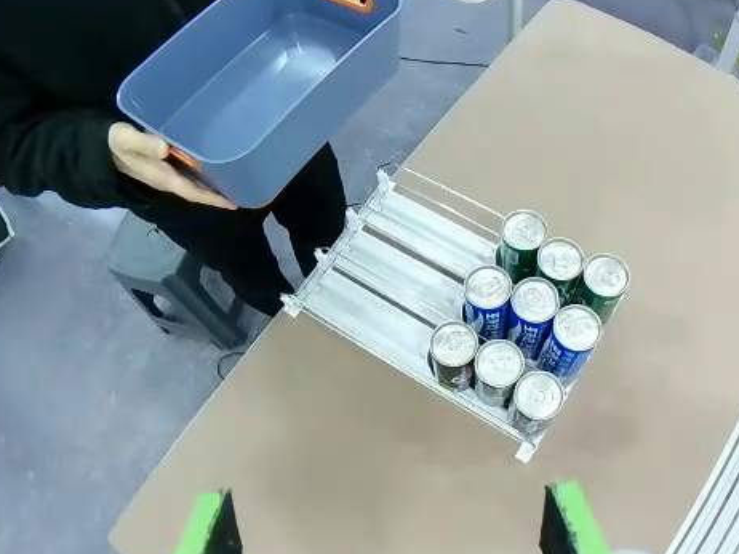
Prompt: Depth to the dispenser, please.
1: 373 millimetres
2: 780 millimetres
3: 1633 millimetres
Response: 2

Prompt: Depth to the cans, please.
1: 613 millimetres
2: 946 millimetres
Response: 1

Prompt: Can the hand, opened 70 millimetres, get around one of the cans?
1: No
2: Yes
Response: 2

